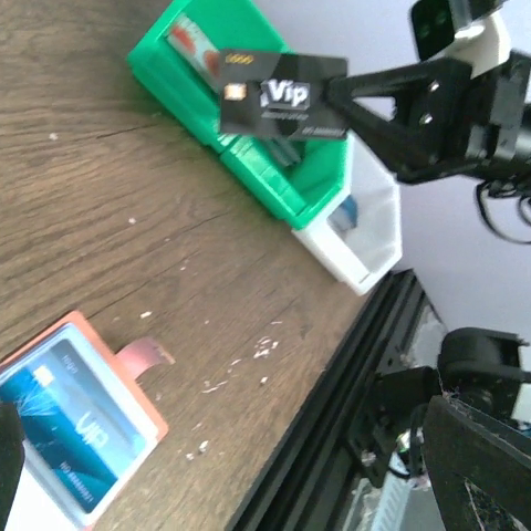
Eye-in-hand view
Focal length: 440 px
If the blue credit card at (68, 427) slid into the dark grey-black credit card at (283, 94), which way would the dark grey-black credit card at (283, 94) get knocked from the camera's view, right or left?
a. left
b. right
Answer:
b. right
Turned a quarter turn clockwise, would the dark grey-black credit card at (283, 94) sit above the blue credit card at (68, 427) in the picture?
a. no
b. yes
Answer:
a. no
